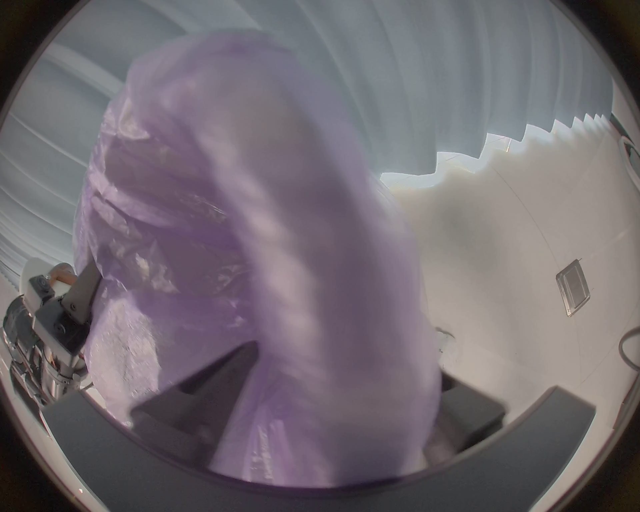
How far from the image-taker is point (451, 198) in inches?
16.21

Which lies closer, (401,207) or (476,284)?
(476,284)

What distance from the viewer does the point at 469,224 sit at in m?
0.367

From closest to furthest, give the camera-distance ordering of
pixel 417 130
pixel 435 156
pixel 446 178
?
pixel 417 130, pixel 435 156, pixel 446 178

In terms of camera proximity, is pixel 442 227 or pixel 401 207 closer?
pixel 442 227

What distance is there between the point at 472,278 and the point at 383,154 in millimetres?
410

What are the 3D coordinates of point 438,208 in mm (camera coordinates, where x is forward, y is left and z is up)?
(426, -342, 138)

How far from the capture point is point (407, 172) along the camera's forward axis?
46.8 centimetres

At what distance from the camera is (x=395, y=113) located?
0.302 meters

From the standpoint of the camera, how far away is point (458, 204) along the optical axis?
395 millimetres

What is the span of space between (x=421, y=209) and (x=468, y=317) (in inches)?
12.46

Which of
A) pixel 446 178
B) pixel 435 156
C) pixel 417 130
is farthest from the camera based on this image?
pixel 446 178

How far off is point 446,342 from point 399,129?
518mm

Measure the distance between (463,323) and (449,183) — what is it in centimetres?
40.0

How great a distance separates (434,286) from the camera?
1.239ft

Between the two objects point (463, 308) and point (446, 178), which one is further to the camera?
point (446, 178)

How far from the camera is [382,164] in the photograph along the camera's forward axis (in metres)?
0.481

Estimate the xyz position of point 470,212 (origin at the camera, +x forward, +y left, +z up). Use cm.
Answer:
(37.1, -41.6, 12.1)

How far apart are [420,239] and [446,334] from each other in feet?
0.827

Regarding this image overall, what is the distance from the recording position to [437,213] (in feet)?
1.393

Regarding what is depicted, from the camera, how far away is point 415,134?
1.083ft

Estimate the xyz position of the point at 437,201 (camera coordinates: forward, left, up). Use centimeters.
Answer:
(43.3, -34.5, 16.2)

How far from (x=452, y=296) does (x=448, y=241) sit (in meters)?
0.143
